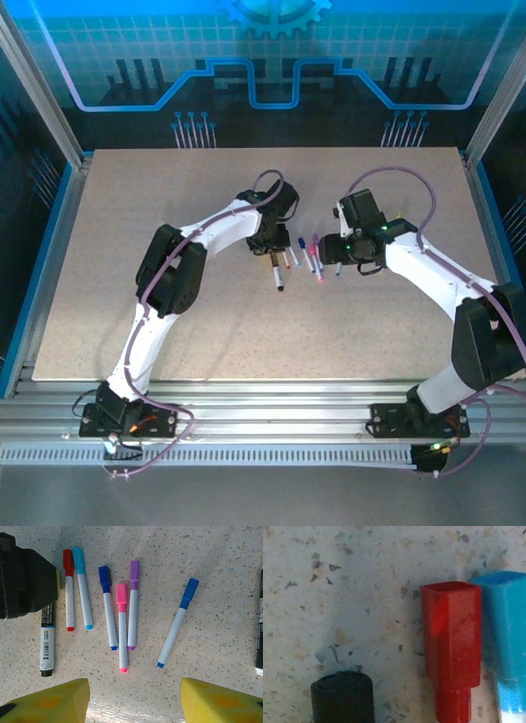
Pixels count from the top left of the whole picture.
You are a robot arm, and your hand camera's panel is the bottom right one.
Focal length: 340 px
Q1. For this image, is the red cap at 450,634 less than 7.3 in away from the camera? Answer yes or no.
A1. yes

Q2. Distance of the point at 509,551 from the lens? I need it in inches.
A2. 3.6 in

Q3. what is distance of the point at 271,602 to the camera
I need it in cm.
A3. 7.8 cm

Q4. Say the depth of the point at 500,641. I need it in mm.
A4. 84 mm

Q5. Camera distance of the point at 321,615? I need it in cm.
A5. 8.2 cm

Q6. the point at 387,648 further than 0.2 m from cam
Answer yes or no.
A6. no

